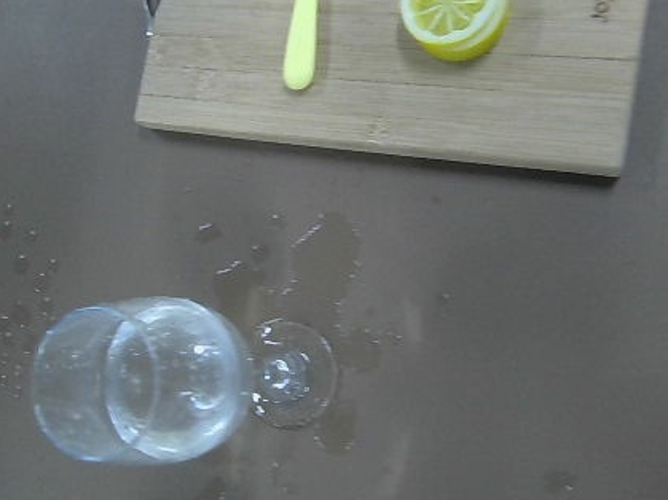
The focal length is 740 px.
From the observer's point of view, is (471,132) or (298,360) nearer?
(471,132)

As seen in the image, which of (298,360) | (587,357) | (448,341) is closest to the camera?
(587,357)

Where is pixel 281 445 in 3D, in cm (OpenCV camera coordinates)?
(-3.4, 12.7, 47.5)

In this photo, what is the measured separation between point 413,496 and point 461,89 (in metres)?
0.25

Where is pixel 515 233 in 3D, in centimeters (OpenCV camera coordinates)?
(10.9, -1.0, 44.1)

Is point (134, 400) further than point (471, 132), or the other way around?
point (471, 132)

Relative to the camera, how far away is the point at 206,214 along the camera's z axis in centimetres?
51.8

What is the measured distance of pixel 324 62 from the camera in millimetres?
482

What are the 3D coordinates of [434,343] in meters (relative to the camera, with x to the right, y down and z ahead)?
(0.062, 0.057, 0.449)

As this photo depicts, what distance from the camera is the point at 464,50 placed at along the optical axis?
0.43 meters

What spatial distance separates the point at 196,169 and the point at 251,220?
5.9 cm

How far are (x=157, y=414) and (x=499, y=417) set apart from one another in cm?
21.6

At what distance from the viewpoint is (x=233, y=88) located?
50.4 centimetres

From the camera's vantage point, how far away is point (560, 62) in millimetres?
429

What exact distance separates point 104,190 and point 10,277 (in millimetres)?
105

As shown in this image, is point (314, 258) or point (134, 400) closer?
point (134, 400)

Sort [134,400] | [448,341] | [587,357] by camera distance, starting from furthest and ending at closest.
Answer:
[448,341], [587,357], [134,400]

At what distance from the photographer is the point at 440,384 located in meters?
0.44

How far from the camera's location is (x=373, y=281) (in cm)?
46.8

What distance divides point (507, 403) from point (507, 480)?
4.4 cm

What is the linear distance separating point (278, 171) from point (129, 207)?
4.74 inches

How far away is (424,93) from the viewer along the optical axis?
456mm

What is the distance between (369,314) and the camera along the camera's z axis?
0.47 m
